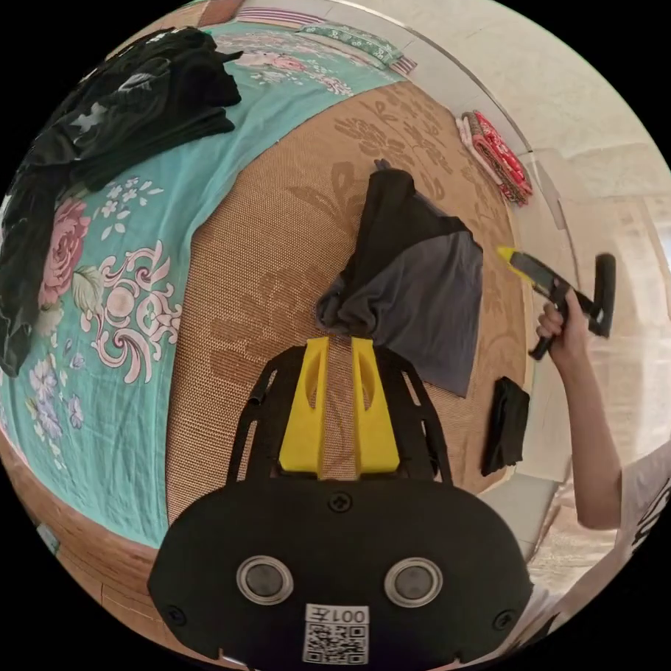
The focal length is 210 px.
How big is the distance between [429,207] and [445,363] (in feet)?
1.003

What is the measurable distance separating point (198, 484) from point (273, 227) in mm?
266

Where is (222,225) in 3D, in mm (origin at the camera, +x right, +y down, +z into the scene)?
(-116, -113, 178)

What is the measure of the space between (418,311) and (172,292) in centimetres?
30.7

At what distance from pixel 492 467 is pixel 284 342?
562 millimetres

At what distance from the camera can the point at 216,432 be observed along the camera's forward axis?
0.154m

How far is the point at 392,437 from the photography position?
0.068m

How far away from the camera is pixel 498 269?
19.73 inches

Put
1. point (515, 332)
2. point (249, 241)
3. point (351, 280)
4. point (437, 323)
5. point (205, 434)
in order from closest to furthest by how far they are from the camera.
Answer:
point (205, 434)
point (249, 241)
point (351, 280)
point (437, 323)
point (515, 332)

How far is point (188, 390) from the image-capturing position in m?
0.150

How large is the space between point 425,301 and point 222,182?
318 millimetres

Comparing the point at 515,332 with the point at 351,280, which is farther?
the point at 515,332

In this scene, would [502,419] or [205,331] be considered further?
[502,419]

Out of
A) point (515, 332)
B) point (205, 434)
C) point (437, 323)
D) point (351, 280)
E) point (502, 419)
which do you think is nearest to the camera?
point (205, 434)

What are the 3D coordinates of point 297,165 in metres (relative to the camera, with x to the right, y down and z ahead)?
(-0.053, -0.232, 0.227)

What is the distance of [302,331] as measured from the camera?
20.8cm

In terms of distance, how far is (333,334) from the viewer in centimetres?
22.5

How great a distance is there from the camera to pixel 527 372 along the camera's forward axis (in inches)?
22.11

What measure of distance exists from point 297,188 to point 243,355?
209 mm

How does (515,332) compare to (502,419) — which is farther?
(515,332)

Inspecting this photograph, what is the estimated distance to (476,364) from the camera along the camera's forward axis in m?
0.374

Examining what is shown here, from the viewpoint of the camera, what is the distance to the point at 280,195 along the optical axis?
0.210 metres

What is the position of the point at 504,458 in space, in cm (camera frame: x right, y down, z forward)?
(45.1, 32.7, 37.8)
